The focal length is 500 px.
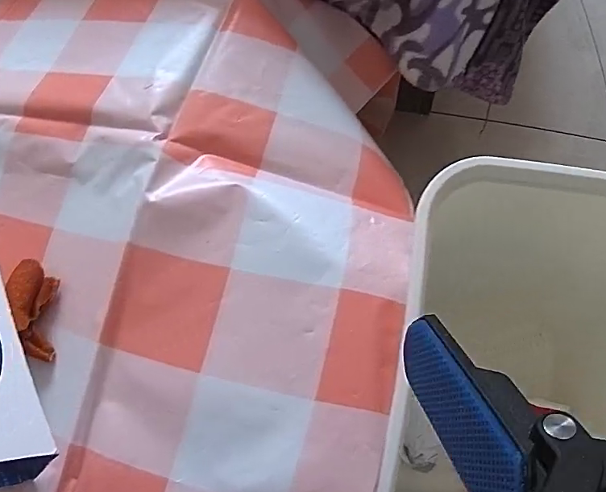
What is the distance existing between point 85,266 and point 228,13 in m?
0.209

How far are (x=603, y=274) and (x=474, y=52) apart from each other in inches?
8.57

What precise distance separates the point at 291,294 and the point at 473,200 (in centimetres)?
12.3

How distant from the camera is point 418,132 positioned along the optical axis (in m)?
0.589

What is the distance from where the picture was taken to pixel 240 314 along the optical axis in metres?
0.248

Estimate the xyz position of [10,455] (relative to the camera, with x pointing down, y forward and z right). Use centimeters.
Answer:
(9.8, 17.8, -12.2)

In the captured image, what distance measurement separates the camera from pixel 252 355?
0.786ft

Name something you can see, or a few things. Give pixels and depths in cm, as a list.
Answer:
- box [19, 415]: 19.1 cm
- white bin [567, 352]: 42.6 cm
- orange peel [33, 304]: 24.2 cm

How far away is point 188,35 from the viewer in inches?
12.56

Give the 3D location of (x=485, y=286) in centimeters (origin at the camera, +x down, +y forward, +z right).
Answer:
(3.5, 38.6, 14.9)

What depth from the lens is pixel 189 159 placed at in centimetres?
27.8

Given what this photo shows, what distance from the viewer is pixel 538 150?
57.4 centimetres

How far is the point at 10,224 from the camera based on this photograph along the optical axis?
0.273 m

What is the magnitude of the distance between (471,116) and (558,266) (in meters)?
0.307

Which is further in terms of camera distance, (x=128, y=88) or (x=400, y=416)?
(x=128, y=88)

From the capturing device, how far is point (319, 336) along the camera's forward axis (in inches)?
9.49

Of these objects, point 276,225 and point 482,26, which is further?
point 482,26

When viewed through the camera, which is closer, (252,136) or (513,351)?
(252,136)
